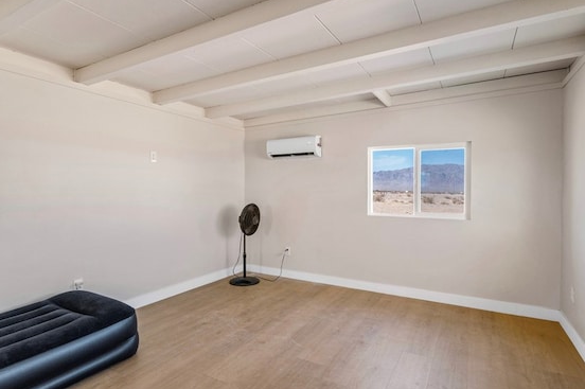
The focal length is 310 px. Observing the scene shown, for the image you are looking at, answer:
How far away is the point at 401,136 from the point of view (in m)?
3.79

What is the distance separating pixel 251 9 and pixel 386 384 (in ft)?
8.49

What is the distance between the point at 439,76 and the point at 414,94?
33.6 inches

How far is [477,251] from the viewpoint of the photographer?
11.1ft

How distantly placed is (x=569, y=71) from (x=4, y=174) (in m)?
4.94

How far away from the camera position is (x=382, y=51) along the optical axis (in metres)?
2.24

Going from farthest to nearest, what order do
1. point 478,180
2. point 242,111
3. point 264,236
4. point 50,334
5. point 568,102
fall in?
1. point 264,236
2. point 242,111
3. point 478,180
4. point 568,102
5. point 50,334

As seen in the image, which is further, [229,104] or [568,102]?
[229,104]

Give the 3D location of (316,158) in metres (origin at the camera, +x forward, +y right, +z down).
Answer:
(4.40, 0.35, -0.51)

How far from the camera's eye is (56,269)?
285 centimetres

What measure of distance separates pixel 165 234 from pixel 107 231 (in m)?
0.69

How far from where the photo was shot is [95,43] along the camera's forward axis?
2.42m

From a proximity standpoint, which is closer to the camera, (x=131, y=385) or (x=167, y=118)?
(x=131, y=385)

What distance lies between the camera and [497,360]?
235cm

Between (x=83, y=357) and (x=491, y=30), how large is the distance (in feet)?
11.2

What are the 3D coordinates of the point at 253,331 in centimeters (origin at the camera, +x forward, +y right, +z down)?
(290, -36, 128)

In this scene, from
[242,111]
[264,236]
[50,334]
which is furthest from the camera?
[264,236]

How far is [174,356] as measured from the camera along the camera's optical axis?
245cm

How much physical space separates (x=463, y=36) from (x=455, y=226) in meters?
2.17

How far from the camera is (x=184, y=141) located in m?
4.06

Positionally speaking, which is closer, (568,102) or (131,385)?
(131,385)

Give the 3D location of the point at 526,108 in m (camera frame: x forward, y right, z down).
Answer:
(3.12, 2.39, -0.88)

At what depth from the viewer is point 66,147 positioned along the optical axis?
9.55 ft
